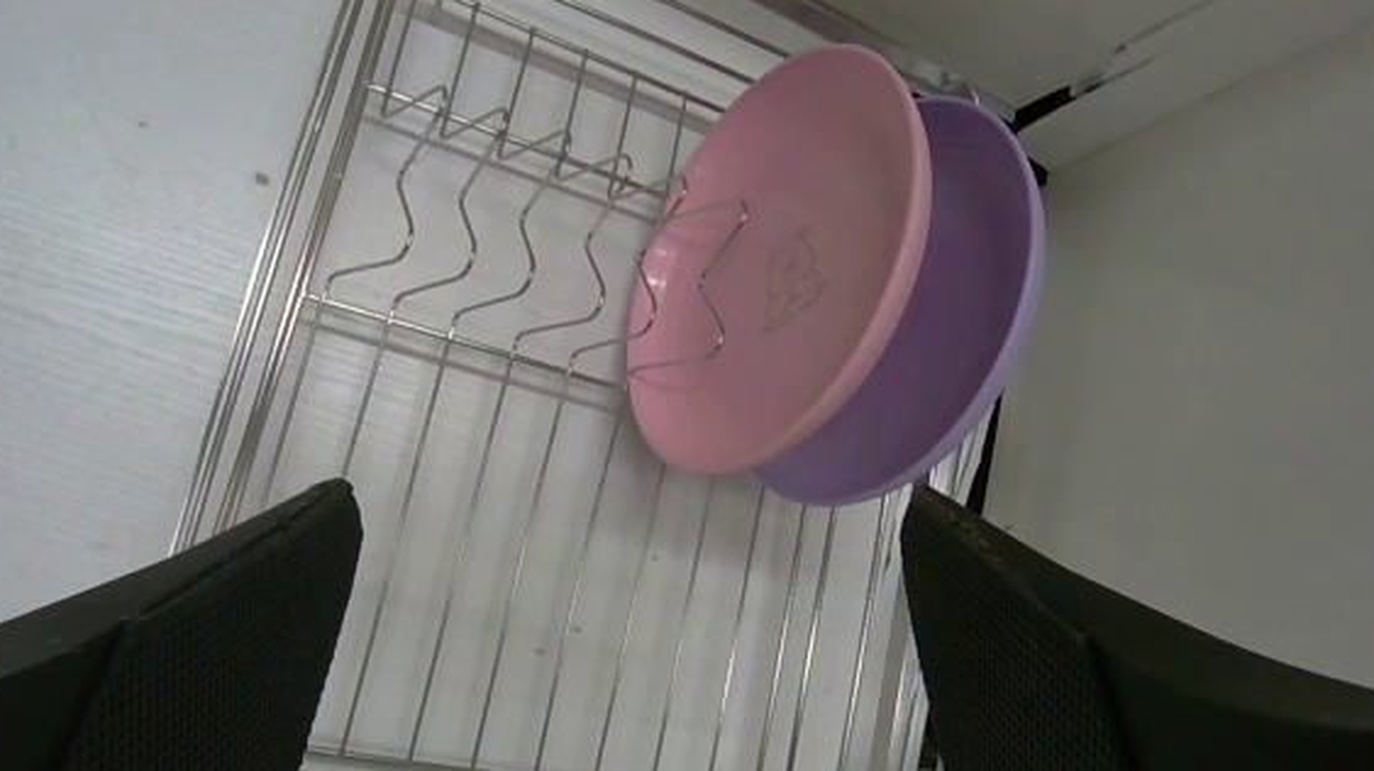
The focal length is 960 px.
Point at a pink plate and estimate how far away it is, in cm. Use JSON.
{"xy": [789, 264], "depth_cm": 43.6}
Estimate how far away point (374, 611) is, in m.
0.452
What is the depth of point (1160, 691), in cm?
7.3
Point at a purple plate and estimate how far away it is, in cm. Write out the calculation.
Pixel: (974, 337)
Endpoints: (848, 502), (1009, 131)
Size in pixels = sqrt((1009 - 848)^2 + (502 - 131)^2) = 404 px
Physical size ≈ 16.8 cm
Depth = focal length * physical size / size in pixels = 960 * 16.8 / 404 = 39.9 cm
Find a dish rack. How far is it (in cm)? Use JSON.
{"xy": [521, 581], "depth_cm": 48.0}
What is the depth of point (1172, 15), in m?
0.539
